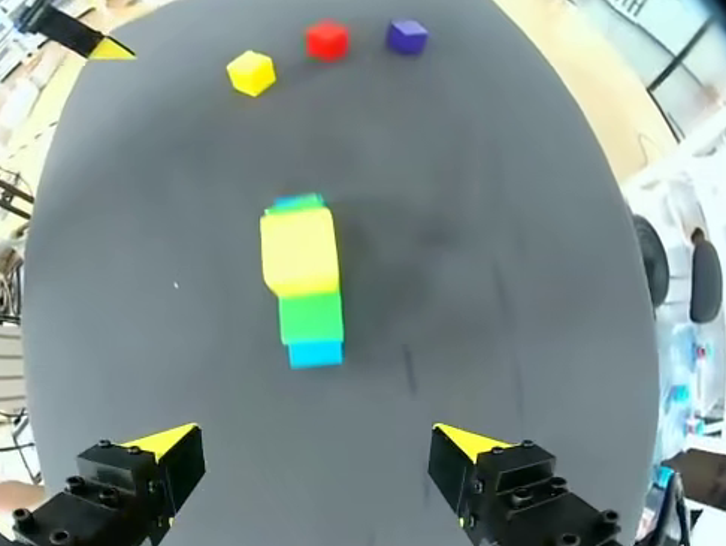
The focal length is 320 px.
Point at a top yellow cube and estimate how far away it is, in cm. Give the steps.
Position in the image: (299, 255)
Opposite edges: (294, 213), (304, 296)
Span in pixels = √((304 - 294)² + (296 - 213)²) = 84 px
Real span ≈ 3.6 cm
Depth = focal length × real span / span in pixels = 320 × 3.6 / 84 = 13.7 cm
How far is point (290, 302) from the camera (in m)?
0.154
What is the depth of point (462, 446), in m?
0.084
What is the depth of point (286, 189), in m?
0.223
